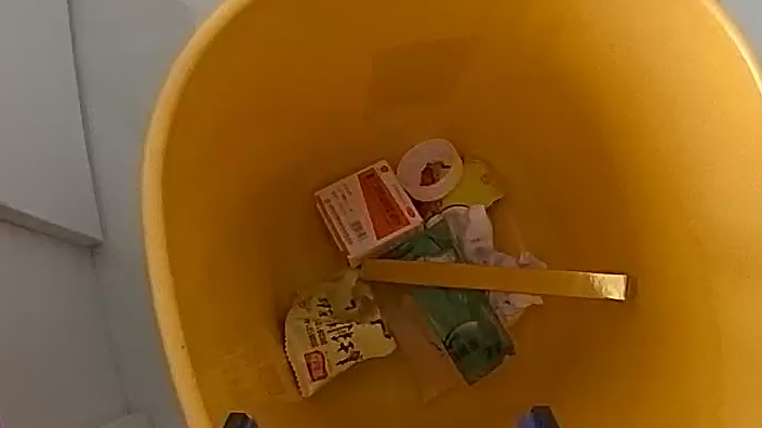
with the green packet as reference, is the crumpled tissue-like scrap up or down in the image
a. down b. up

b

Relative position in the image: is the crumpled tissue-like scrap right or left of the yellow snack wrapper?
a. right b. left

a

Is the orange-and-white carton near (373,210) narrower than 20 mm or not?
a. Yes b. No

b

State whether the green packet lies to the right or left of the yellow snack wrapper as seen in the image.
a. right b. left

a

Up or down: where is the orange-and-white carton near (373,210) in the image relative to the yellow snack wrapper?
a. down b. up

b

